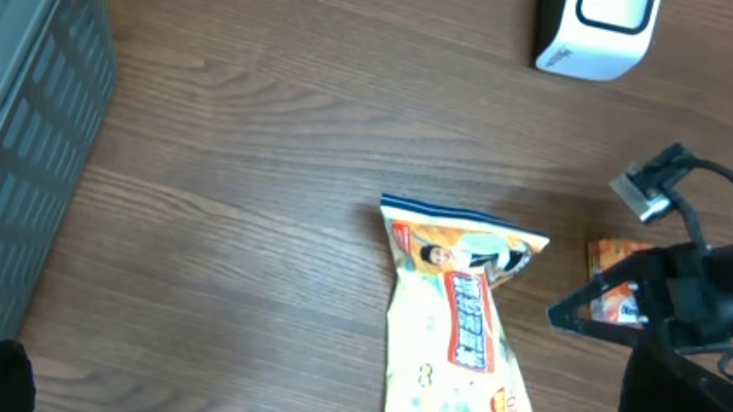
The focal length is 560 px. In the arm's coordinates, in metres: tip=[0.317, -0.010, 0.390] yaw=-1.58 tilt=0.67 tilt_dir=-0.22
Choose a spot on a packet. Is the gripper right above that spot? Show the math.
Packet: pixel (458, 400)
Spot straight below the gripper: (236, 303)
Gap right in the image ≈ 0.190 m
Gap up in the image ≈ -0.079 m
Image right, in the arm's axes = (cos(yaw), sin(yaw)) = (cos(-1.58), sin(-1.58)) = (-0.009, -1.000)
Image up, in the arm's axes = (-sin(yaw), cos(yaw)) = (1.000, -0.009)
Move = gap right × image right + gap up × image up = 0.190 × (-0.009, -1.000) + (-0.079) × (1.000, -0.009) = (-0.081, -0.189) m
New position = tip + move = (0.317, -0.010) + (-0.081, -0.189) = (0.236, -0.199) m
Distance to move = √((-0.081)² + (-0.189)²) = 0.206 m
Lined up (within 0.02 m)? 0.206 ≥ 0.02, so no
